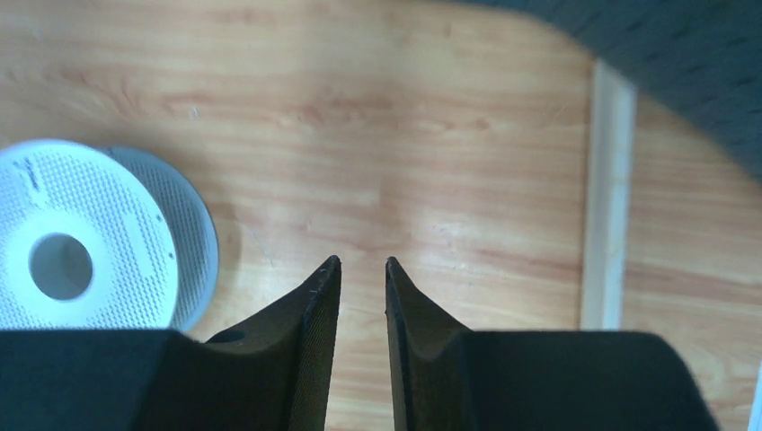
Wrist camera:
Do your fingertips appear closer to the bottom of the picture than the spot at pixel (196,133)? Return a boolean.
True.
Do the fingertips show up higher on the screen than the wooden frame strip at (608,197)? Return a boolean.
False.
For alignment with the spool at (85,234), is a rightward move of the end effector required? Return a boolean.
false
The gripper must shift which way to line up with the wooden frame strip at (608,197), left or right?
Right, as far as I can tell.
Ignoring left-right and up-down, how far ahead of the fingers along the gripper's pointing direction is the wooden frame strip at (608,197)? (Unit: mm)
Around 116 mm to go.
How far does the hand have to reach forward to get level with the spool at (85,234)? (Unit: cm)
About 9.9 cm, forward only.
